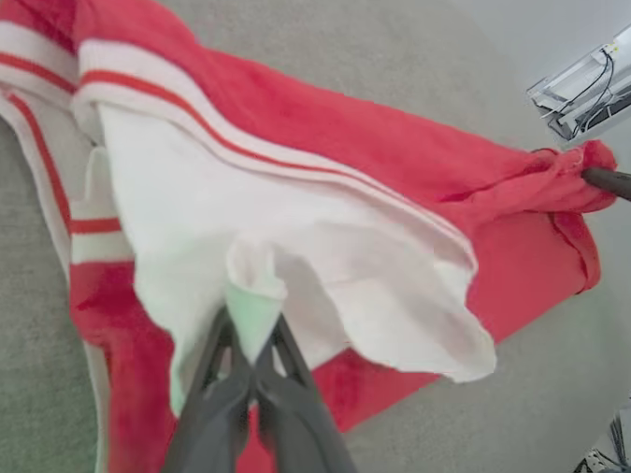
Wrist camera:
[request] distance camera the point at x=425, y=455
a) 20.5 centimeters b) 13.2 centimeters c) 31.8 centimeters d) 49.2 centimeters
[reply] a)
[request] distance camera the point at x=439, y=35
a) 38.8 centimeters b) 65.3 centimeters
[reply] a)
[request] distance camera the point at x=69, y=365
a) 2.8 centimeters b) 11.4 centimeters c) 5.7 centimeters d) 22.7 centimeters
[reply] b)
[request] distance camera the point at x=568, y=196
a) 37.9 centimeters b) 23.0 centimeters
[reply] a)
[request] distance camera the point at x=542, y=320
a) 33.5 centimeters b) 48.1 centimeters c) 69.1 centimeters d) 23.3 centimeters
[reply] a)
